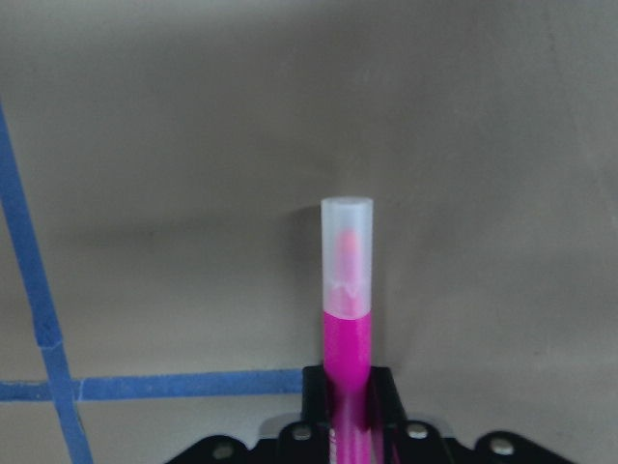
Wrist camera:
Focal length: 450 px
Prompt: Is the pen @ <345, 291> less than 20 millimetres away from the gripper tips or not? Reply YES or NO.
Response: NO

